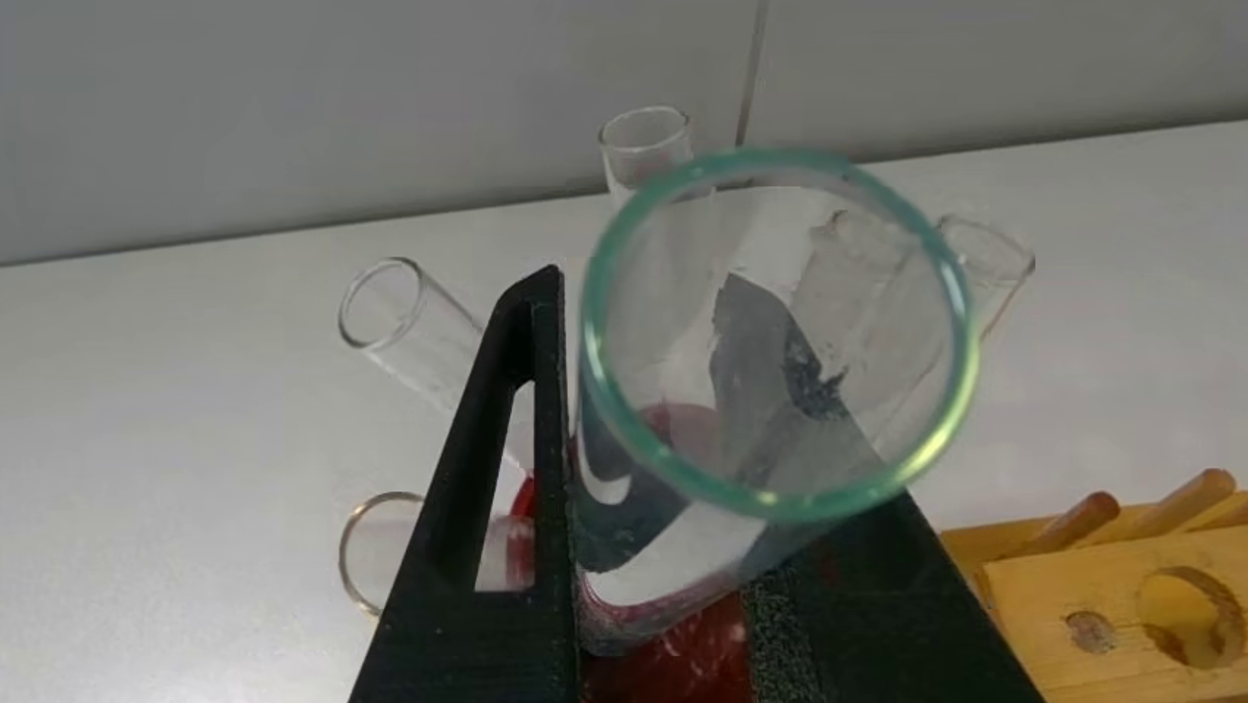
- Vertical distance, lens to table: 0.305 meters
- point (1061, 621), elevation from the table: 0.088 meters
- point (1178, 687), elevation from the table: 0.087 meters
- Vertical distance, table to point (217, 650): 0.000 meters
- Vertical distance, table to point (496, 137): 0.034 meters
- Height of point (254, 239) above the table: 0.000 meters
